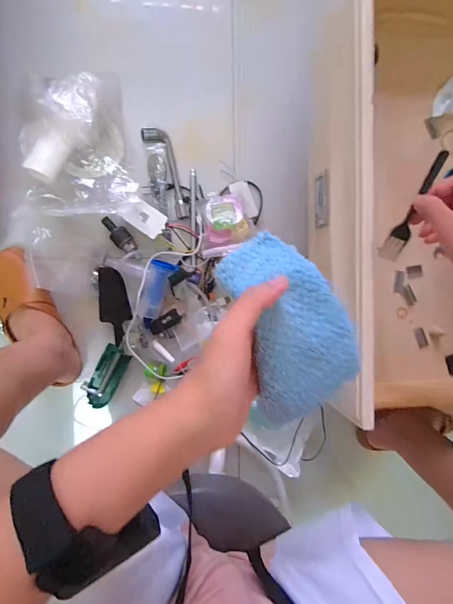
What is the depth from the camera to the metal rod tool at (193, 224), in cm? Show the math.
Edge pixels: (193, 168), (193, 266)
Real size across the line of sight ≈ 17.9 cm
Size in pixels = 266 − 168 = 98 px
Focal length ≈ 340 px
Depth = focal length × real size ÷ size in pixels = 340 × 17.9 ÷ 98 = 62.1 cm
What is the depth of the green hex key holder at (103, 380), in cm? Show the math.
Edge pixels: (123, 348), (89, 404)
Real size across the line of sight ≈ 11.9 cm
Size in pixels = √((123 − 89)² + (404 − 348)²) = 66 px
Depth = focal length × real size ÷ size in pixels = 340 × 11.9 ÷ 66 = 61.3 cm
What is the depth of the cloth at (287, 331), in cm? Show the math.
Edge pixels: (263, 231), (317, 408)
Real size across the line of sight ≈ 13.9 cm
Size in pixels = √((317 − 263)² + (408 − 231)²) = 185 px
Depth = focal length × real size ÷ size in pixels = 340 × 13.9 ÷ 185 = 25.5 cm
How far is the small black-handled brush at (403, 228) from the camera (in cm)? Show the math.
Edge pixels: (449, 154), (384, 258)
Real size across the line of sight ≈ 12.6 cm
Size in pixels = √((449 − 384)² + (258 − 154)²) = 123 px
Depth = focal length × real size ÷ size in pixels = 340 × 12.6 ÷ 123 = 34.8 cm
